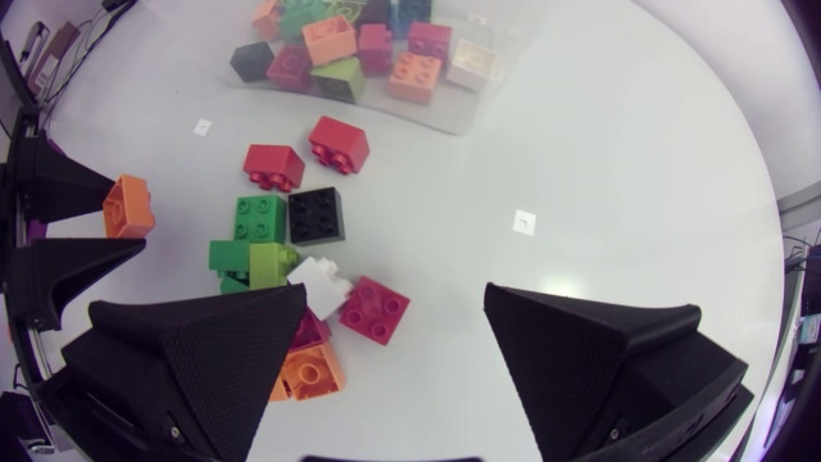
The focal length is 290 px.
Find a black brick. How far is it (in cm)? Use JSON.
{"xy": [316, 214], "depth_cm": 17.4}
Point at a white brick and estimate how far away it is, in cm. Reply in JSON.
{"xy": [318, 285], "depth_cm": 15.2}
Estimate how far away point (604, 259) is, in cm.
17.9
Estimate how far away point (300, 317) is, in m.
0.098
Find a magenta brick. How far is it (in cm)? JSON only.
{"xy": [373, 309], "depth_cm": 15.9}
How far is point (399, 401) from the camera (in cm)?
16.4
